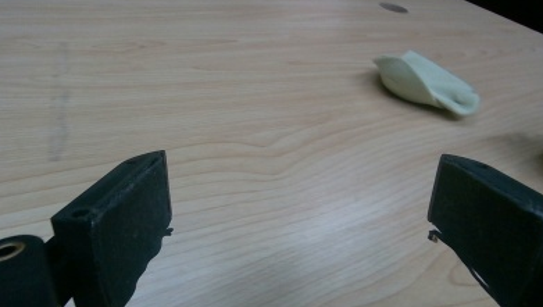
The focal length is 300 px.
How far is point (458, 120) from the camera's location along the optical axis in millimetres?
265

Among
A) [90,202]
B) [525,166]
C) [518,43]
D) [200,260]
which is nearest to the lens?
[90,202]

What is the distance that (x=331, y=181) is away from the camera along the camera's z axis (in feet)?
0.612

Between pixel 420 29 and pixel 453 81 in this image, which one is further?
pixel 420 29

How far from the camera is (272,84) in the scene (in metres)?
0.265

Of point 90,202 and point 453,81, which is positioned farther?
point 453,81

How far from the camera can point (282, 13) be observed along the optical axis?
0.416 m

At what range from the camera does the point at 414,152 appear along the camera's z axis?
22.0cm

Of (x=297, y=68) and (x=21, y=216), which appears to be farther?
(x=297, y=68)

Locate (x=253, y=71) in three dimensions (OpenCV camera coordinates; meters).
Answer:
(-0.017, -0.075, 0.277)

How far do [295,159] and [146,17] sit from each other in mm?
261

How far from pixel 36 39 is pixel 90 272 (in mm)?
294

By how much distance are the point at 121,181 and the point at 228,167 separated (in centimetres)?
11.0

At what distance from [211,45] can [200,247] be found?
22.7 cm

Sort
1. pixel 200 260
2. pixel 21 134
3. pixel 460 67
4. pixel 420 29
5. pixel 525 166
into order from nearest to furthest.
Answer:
pixel 200 260 → pixel 21 134 → pixel 525 166 → pixel 460 67 → pixel 420 29

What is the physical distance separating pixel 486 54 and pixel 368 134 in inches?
12.08

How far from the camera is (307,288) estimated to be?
13.5cm

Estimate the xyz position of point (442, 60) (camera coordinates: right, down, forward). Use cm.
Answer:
(20.8, -11.3, 36.6)

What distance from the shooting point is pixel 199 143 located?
0.639ft

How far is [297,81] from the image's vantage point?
0.900 feet

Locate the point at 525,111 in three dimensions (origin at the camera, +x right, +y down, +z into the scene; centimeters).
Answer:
(25.2, -4.1, 29.6)

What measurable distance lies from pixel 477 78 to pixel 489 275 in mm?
345

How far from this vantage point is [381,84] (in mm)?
296
